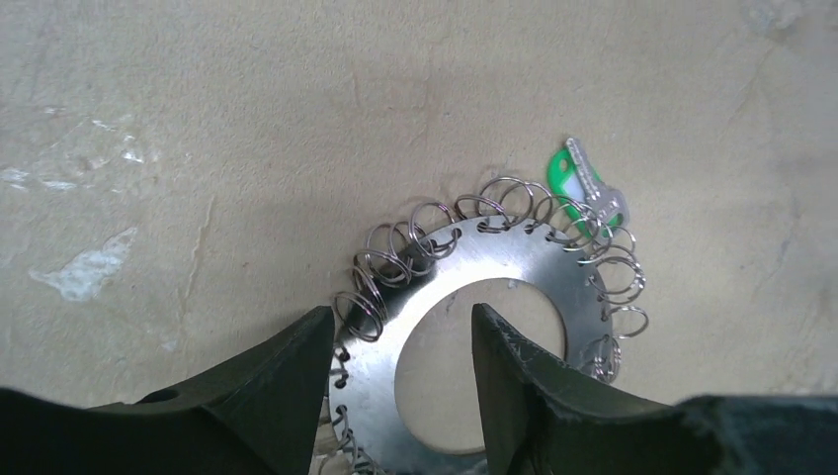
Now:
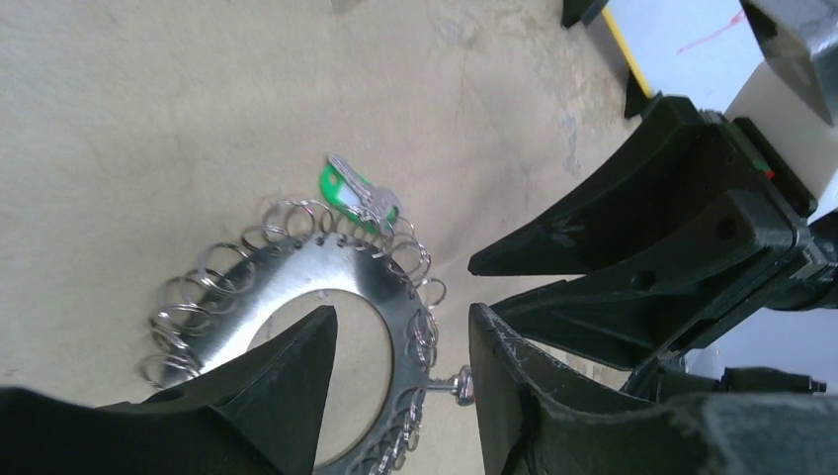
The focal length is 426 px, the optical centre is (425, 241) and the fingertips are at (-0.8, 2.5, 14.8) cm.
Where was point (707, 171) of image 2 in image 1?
out of view
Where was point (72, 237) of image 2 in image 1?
[316, 161]
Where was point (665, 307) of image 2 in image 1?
out of view
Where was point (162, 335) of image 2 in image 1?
[360, 275]
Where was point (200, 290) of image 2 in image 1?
[402, 242]
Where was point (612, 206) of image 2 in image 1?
out of view
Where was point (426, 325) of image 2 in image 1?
[608, 355]
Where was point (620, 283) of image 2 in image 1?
out of view
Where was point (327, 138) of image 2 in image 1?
[571, 118]
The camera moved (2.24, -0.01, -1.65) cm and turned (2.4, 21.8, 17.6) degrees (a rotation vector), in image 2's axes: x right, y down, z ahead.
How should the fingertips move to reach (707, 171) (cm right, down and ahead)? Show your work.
In image 1: out of view, so can't triangulate
Depth ≈ 16.4 cm
Right of the camera = (x - centre x) * depth / focal length = (707 - 425) * 16.4 / 426 = 10.9 cm
Down from the camera = (y - centre y) * depth / focal length = (171 - 241) * 16.4 / 426 = -2.7 cm
Offset = (right, down, depth) - fingertips = (10.9, -2.7, 16.4) - (-0.8, 2.5, 14.8) = (11.7, -5.2, 1.6) cm
Would closing now pinch that exact spot? no
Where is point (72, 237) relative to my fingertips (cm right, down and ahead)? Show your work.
In image 1: (316, 161)
Lens distortion: small, but the parallax is too slight for a reliable depth
Depth ≈ 14.1 cm
Right of the camera = (x - centre x) * depth / focal length = (72 - 425) * 14.1 / 426 = -11.7 cm
Down from the camera = (y - centre y) * depth / focal length = (237 - 241) * 14.1 / 426 = -0.1 cm
Offset = (right, down, depth) - fingertips = (-11.7, -0.1, 14.1) - (-0.8, 2.5, 14.8) = (-10.9, -2.6, -0.7) cm
Would closing now pinch that exact spot? no
